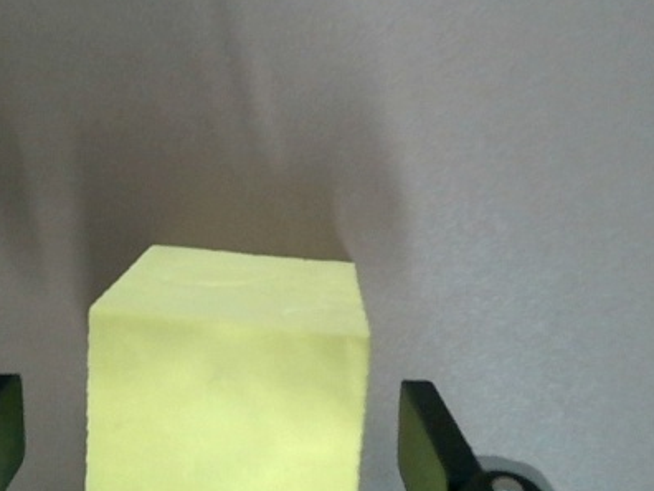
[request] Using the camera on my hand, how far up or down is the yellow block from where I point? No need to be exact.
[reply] 1 cm up.
